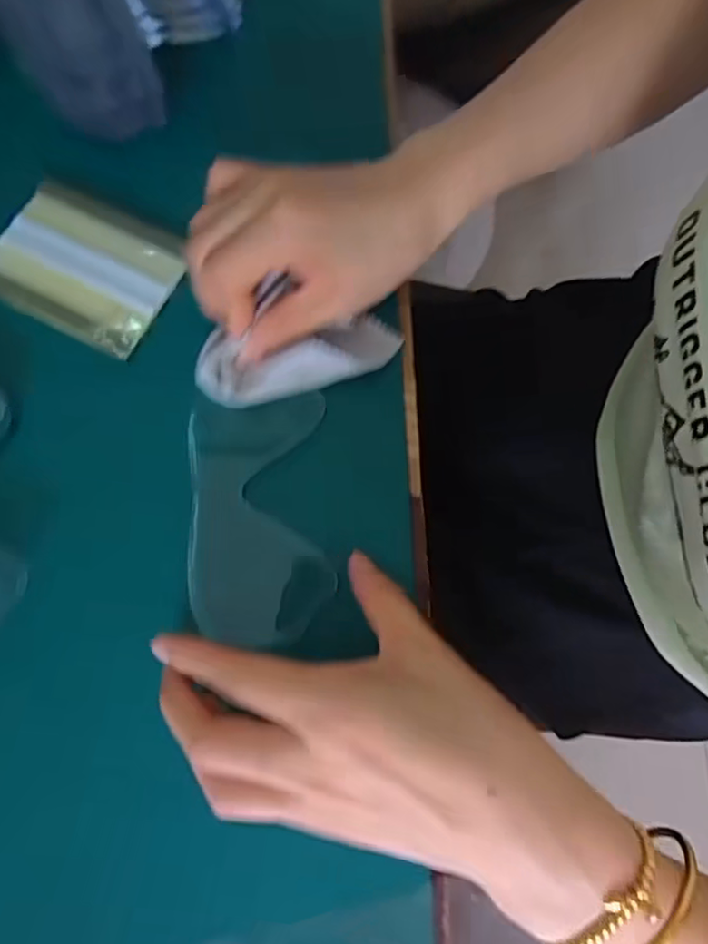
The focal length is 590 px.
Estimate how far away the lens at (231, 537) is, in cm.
28.3
